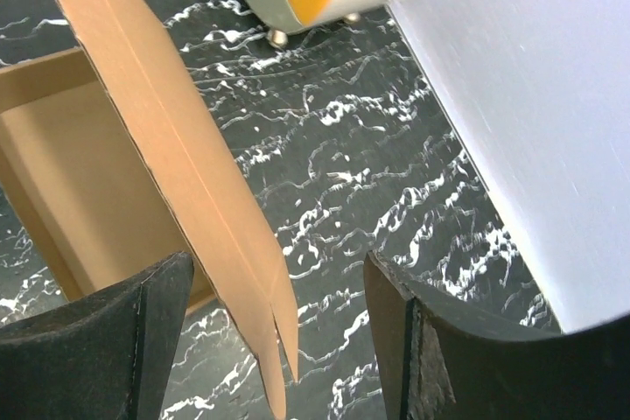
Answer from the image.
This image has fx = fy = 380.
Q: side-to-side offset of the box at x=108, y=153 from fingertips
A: From here, 7.3 inches left.
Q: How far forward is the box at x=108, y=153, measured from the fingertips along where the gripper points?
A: That'd be 8.7 inches.
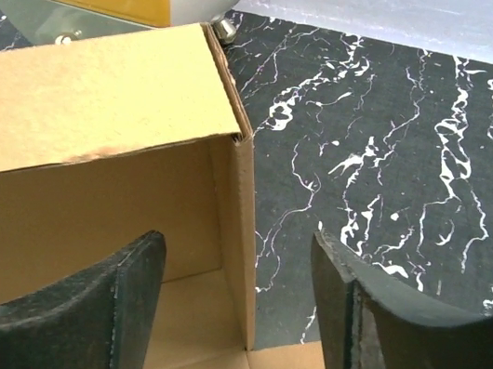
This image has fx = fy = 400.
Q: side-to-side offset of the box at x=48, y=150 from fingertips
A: From here, 1.8 inches left.
